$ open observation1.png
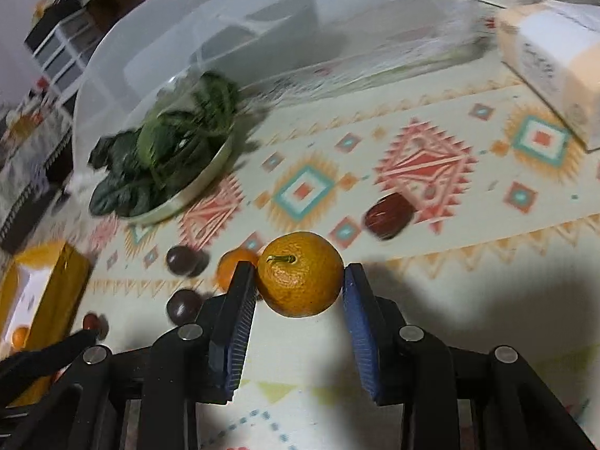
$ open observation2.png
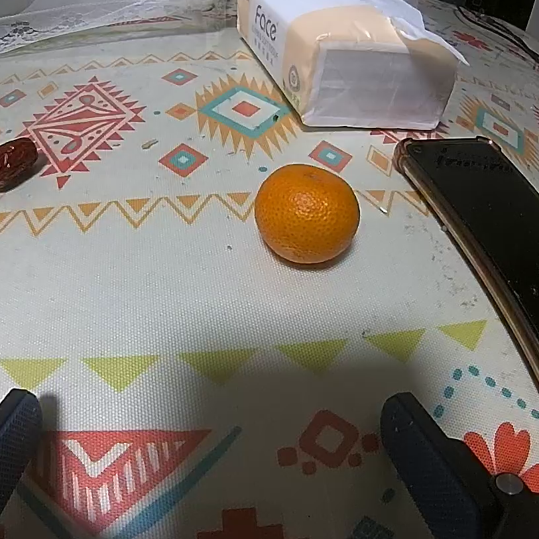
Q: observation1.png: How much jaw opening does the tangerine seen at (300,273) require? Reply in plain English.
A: Probably around 1.2 in.
